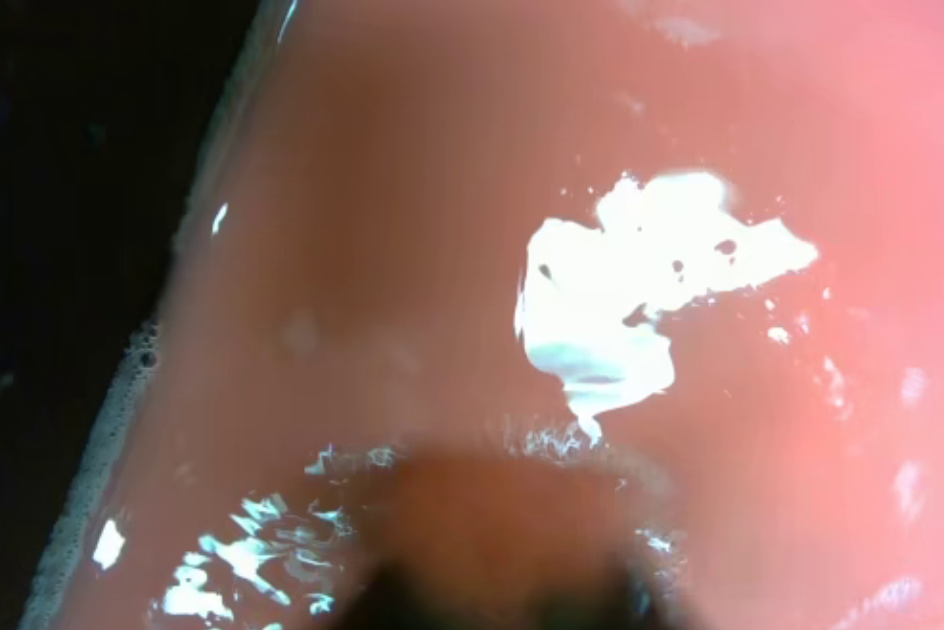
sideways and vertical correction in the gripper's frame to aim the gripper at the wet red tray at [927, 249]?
6.8 cm right / 4.3 cm up

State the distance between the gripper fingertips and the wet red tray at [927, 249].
8.4 cm

